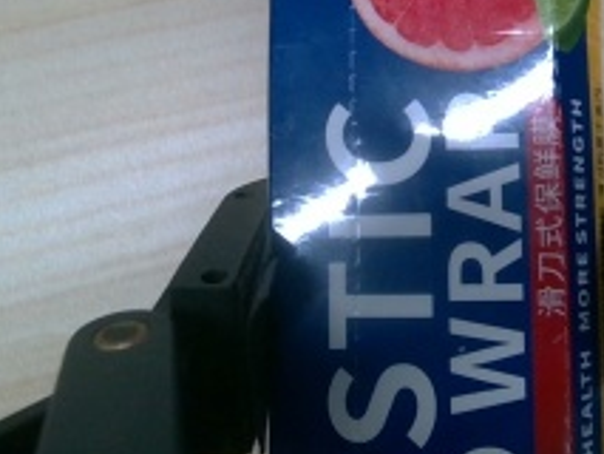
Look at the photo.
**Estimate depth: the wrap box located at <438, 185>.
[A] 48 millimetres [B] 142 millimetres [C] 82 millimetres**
C

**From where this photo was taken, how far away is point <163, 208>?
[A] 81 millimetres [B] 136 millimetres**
B

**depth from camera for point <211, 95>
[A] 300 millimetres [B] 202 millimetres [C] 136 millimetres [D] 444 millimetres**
C

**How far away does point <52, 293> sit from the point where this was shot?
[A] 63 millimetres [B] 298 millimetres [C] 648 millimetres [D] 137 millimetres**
D

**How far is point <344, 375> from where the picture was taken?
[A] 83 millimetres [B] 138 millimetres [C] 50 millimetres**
A

